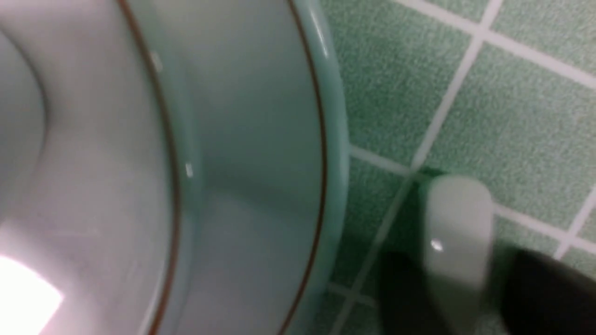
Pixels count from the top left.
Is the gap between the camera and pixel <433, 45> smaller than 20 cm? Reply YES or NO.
YES.

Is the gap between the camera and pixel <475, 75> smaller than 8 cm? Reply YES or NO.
NO.

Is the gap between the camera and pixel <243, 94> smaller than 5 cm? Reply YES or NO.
NO.

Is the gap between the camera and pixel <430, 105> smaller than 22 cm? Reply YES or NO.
YES.

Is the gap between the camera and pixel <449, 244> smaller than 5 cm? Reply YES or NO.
NO.

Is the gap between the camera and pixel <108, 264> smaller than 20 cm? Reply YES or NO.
YES.

